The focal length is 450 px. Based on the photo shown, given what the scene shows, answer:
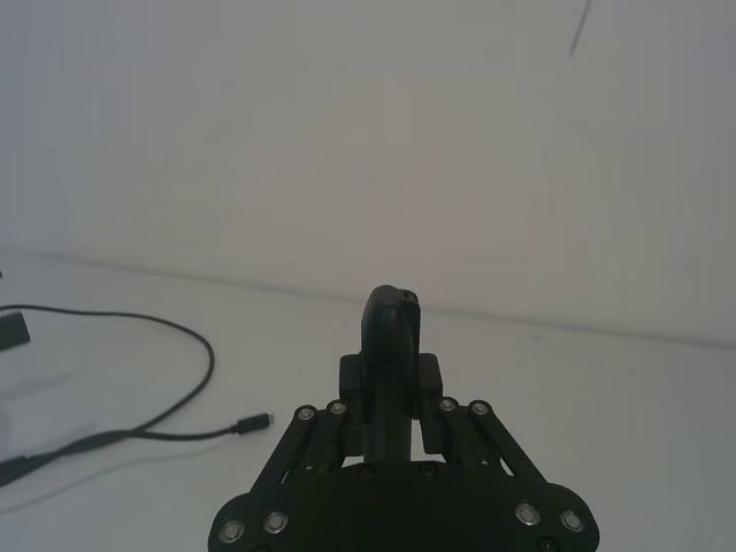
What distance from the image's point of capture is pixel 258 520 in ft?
0.325

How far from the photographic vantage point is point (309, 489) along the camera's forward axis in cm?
10.7

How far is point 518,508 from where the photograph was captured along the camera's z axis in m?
0.099

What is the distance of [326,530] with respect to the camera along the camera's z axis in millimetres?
96

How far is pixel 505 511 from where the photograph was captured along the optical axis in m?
0.098
